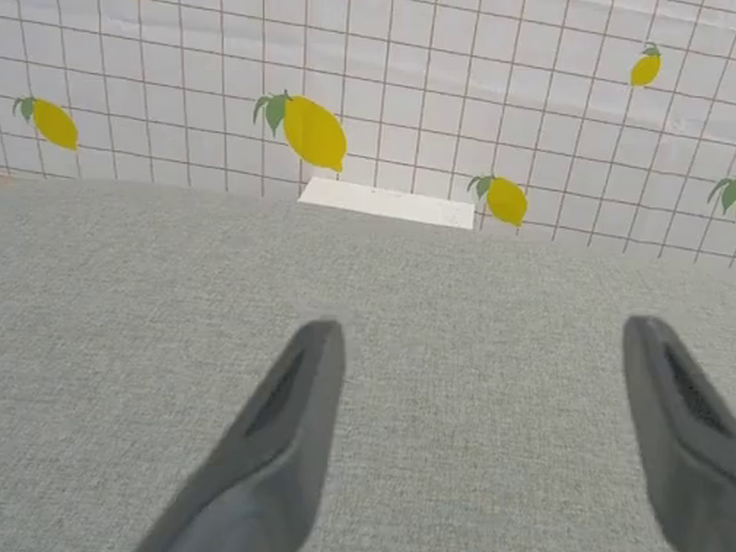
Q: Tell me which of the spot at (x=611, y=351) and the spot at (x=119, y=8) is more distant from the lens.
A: the spot at (x=119, y=8)
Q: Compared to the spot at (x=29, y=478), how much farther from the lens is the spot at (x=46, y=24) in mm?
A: around 688 millimeters
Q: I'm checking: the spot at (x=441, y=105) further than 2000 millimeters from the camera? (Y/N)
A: N
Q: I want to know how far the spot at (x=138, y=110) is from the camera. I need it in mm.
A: around 986 millimeters
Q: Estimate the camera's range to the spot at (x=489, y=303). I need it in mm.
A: around 364 millimeters
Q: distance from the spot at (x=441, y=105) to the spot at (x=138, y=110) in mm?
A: around 399 millimeters
